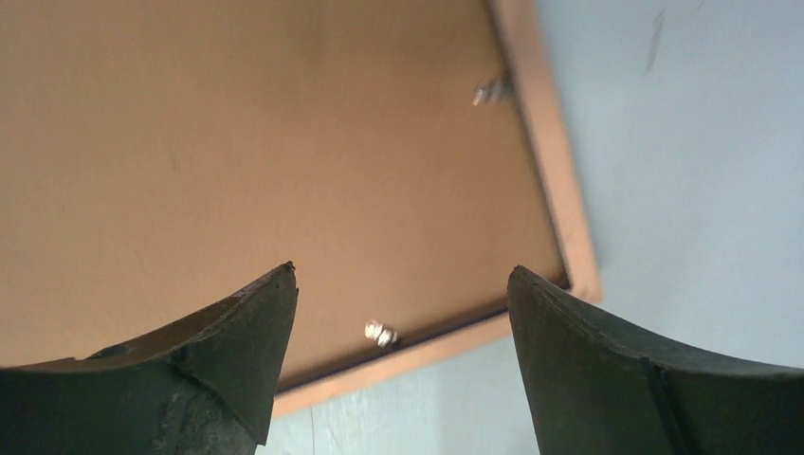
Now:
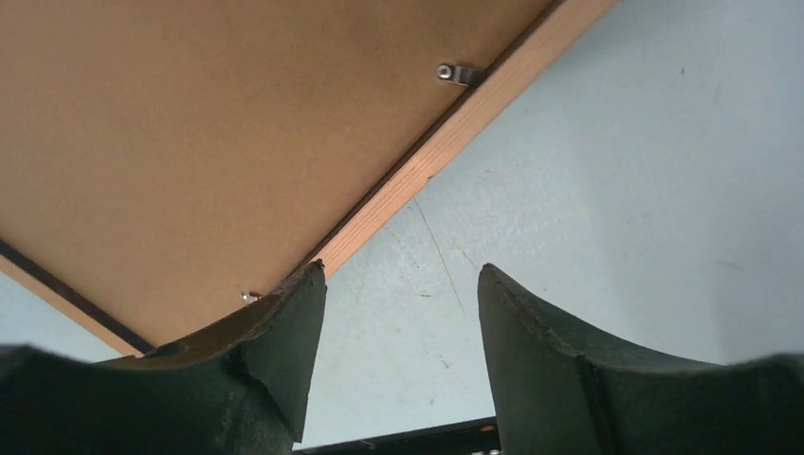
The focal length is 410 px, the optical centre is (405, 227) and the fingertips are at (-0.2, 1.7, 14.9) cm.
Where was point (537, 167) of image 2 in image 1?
[410, 394]
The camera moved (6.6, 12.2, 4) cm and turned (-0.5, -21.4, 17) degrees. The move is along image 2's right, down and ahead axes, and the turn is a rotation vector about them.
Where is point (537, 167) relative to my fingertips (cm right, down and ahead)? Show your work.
In image 1: (410, 394)
Lens distortion: small
Corrected for the turn = (410, 394) rotated by (0.5, 21.4, -17) degrees = (624, 373)
Shift in y = 373 − 167 = 206 px
Pixels from centre = 373 − 227 = 146 px
Depth = (focal length × move down − pixels from centre × move ahead) / shift = (410 × 12.2 − 146 × 4) / 206 = (5002 − 584) / 206 = 4418 / 206 = 21.4 cm
Right of the camera = (x − centre x) × depth / focal length = (537 − 405) × 21.4 / 410 = 6.9 cm
Down from the camera = (y − centre y) × depth / focal length = (167 − 227) × 21.4 / 410 = -3.1 cm
From the fingertips = (right, down, depth) − fingertips = (6.9, -3.1, 21.4) − (-0.2, 1.7, 14.9) = (7.1, -4.8, 6.5) cm
Between the fingers? no
